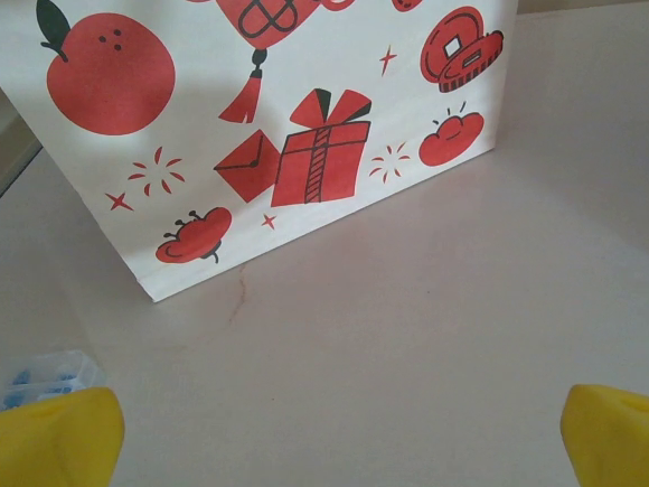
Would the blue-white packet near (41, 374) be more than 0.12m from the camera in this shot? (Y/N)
Y
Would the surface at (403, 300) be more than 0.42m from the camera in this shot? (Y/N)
N
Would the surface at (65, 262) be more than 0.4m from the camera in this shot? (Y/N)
N
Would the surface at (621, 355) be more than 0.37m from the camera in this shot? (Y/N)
N
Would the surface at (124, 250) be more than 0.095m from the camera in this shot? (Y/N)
Y
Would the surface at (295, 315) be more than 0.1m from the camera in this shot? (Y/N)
Y
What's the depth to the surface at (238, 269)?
0.221m
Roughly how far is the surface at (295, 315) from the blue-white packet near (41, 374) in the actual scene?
0.108m
